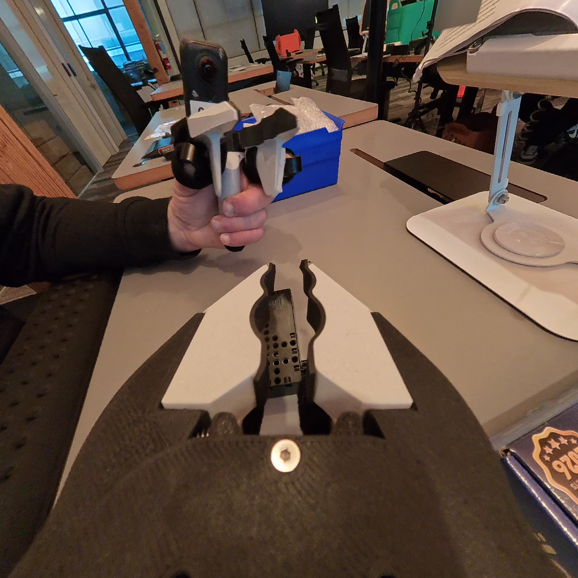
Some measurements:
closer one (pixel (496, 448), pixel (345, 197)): pixel (496, 448)
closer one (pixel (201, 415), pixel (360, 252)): pixel (201, 415)
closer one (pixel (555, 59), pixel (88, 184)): pixel (555, 59)
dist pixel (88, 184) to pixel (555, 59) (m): 4.419
